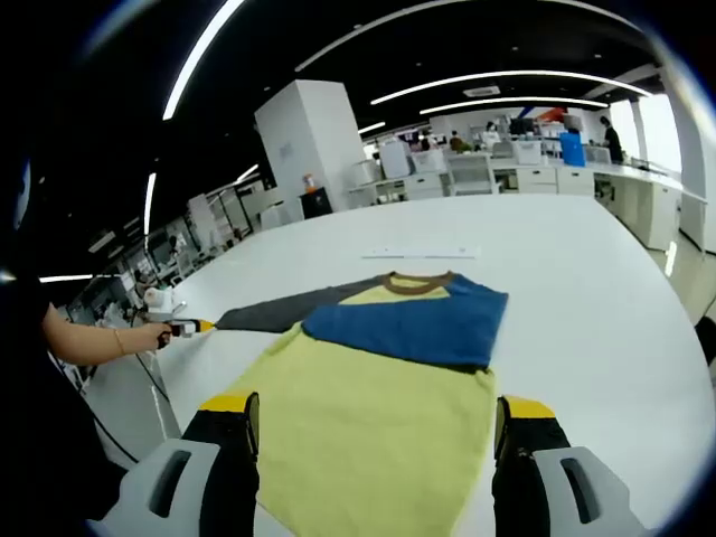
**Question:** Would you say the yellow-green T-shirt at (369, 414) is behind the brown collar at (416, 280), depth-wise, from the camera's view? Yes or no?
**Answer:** no

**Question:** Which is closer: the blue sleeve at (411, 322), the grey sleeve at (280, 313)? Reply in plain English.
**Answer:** The blue sleeve, by the look of it.

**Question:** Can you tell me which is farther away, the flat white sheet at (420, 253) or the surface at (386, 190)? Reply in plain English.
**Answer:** The surface at (386, 190) is farther.

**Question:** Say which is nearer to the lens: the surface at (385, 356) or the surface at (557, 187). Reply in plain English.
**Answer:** The surface at (385, 356) is closer to the camera.

